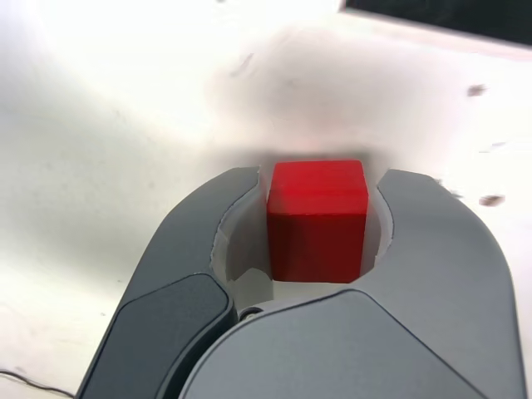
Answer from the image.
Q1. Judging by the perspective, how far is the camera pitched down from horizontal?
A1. 55°

